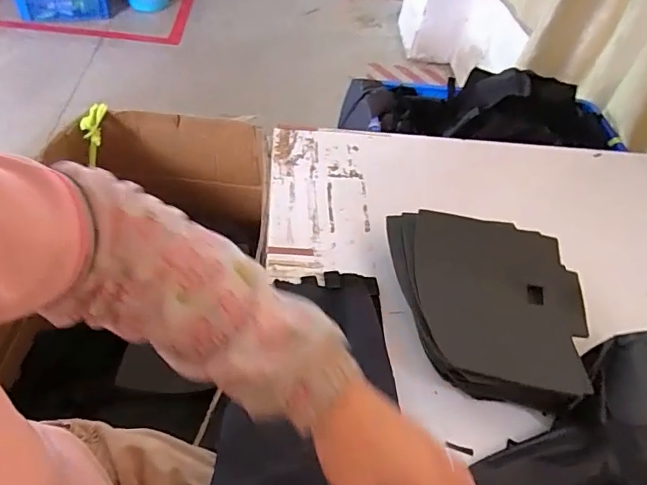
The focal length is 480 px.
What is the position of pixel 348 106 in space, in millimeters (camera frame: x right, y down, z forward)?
(58, -327, 1142)

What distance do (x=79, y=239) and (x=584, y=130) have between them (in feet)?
3.794

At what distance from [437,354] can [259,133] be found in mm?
658

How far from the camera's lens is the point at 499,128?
1.123 m

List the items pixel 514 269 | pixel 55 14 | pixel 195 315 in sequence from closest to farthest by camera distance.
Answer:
pixel 195 315 < pixel 514 269 < pixel 55 14

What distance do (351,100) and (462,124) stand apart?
266 millimetres

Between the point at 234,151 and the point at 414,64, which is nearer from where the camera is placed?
the point at 234,151

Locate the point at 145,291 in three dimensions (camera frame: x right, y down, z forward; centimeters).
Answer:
(-12.3, 3.3, 33.2)

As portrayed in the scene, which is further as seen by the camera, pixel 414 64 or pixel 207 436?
pixel 414 64

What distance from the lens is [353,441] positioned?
326 mm

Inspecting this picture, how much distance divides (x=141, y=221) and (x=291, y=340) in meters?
0.132

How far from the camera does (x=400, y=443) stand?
334 mm

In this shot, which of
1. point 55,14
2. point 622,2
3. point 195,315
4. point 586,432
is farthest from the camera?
point 55,14

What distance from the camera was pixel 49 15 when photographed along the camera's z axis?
6.616ft

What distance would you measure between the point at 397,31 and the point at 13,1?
5.813 ft

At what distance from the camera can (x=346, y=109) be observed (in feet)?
3.767

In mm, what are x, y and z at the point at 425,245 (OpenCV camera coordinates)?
(134, 3, 649)

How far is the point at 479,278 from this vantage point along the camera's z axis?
2.065 feet

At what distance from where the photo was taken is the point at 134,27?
6.692 ft

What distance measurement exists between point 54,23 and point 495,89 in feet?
6.238

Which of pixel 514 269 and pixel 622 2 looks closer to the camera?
pixel 514 269

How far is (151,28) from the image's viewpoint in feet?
6.799

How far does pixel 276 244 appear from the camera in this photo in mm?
661
